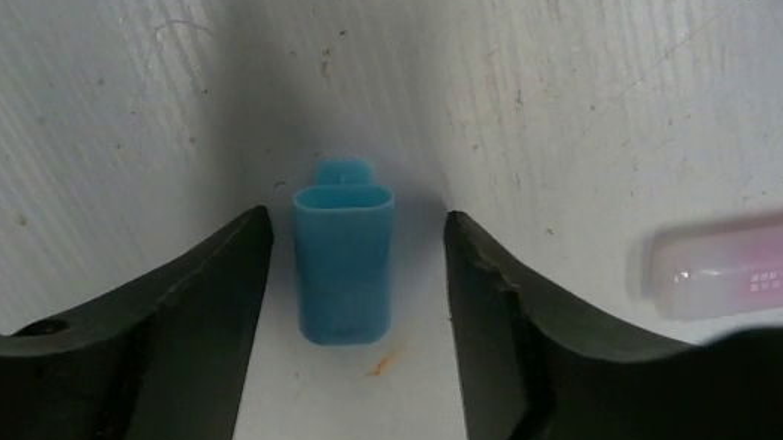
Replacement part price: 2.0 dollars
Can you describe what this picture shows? A small blue, hollow cap-like object lies between two dark gripper fingers on a pale, marked surface, with part of a pink and translucent item at the right edge.
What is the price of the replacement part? The replacement part costs 2.0 dollars.
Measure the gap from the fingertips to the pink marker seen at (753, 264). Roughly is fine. 103 mm
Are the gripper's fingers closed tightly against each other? No, there is an open gap between the two fingers.
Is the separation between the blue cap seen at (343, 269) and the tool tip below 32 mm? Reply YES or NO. YES
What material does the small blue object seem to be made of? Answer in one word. Plastic
